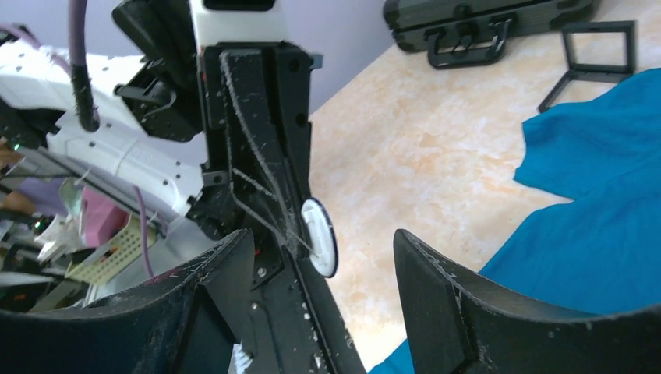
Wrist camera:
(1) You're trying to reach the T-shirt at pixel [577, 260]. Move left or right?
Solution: Right, that's it.
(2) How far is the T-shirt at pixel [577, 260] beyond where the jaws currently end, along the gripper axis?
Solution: Around 6.8cm forward.
